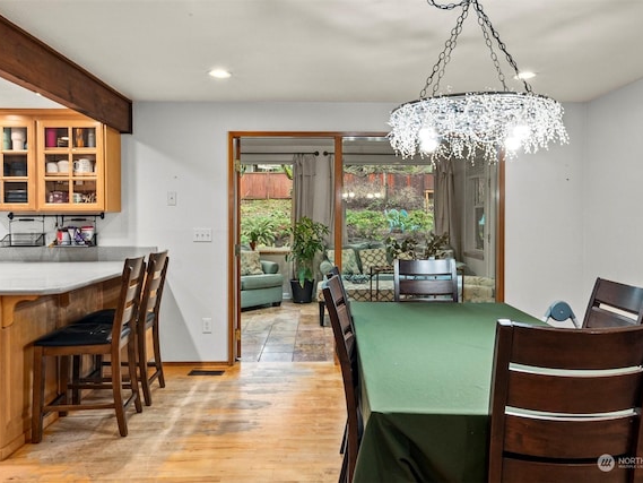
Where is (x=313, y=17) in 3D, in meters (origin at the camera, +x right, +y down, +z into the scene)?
(-0.04, -1.10, 2.34)

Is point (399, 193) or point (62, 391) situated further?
point (399, 193)

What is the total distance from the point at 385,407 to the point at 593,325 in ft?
4.45

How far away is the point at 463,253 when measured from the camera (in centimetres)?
472

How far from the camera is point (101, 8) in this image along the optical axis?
225cm

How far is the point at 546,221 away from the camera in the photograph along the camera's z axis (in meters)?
4.10

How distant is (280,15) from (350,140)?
194cm

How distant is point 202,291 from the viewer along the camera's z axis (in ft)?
13.2

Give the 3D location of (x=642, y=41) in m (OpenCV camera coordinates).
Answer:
(1.78, -1.11, 2.65)

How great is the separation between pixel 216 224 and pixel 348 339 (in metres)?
2.34

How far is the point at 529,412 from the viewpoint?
1296 millimetres

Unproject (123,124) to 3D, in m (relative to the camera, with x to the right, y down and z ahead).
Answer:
(-1.60, -0.94, 3.84)

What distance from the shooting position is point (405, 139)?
8.05 ft

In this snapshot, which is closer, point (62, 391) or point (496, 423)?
point (496, 423)

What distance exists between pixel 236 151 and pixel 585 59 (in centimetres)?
270

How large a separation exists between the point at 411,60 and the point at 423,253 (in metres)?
2.41

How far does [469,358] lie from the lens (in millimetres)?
1757

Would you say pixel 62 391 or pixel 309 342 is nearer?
pixel 62 391

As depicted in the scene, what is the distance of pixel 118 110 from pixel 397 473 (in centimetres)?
346

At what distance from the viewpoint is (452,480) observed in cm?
126

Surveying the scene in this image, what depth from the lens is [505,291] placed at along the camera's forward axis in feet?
13.4

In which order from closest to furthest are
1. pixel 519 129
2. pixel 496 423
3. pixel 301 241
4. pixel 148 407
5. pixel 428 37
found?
1. pixel 496 423
2. pixel 519 129
3. pixel 428 37
4. pixel 148 407
5. pixel 301 241

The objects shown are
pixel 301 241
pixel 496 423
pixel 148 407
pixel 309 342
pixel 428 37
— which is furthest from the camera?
pixel 301 241
